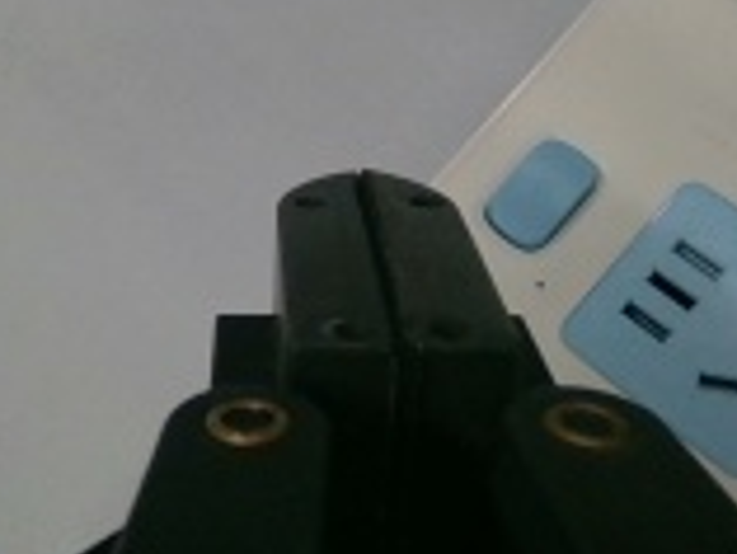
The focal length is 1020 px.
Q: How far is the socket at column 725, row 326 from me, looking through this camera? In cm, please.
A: Roughly 16.0cm from the viewpoint.
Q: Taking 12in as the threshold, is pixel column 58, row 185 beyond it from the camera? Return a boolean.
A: false
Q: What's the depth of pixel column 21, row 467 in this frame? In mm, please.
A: It's roughly 194mm from the lens.
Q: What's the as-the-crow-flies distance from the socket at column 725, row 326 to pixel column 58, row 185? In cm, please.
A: They're about 13.0cm apart.
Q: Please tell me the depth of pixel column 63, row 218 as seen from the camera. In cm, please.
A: It's 20.6cm away.
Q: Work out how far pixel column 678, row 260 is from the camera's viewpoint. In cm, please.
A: About 16.3cm from the camera.
